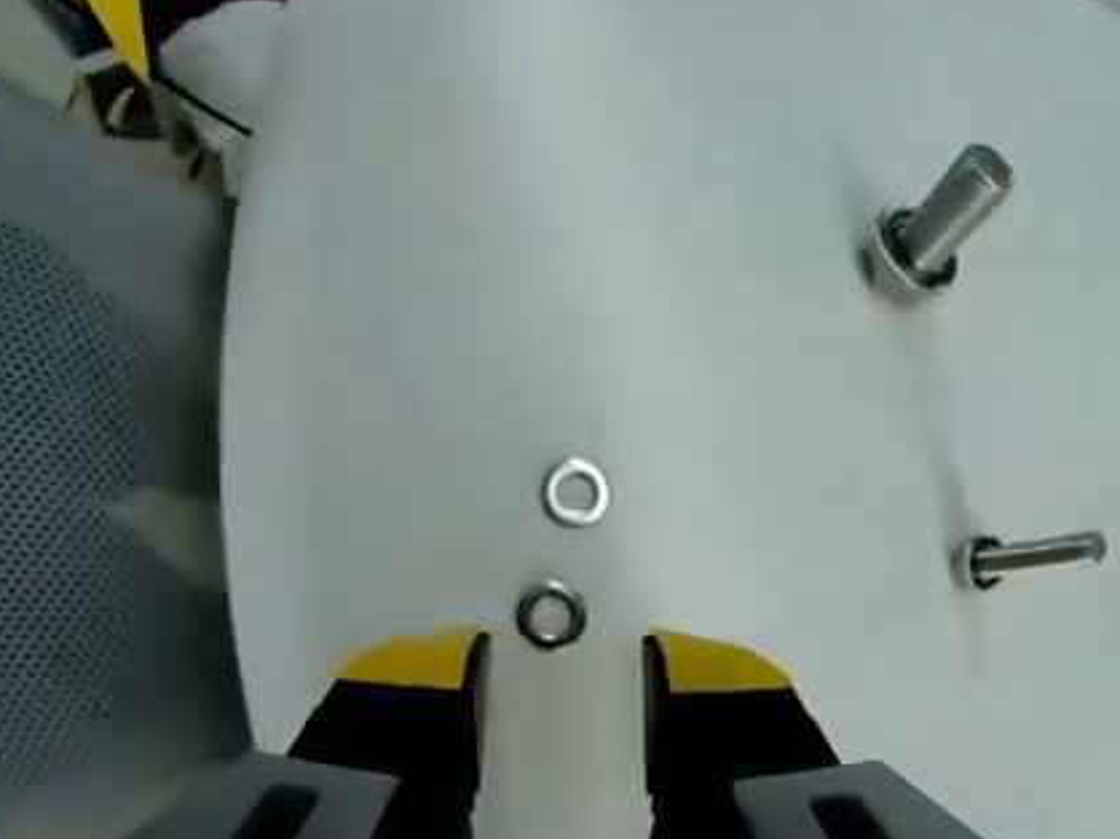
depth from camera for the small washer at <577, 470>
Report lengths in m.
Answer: 0.160 m.
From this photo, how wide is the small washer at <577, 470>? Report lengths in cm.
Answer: 1.9 cm.
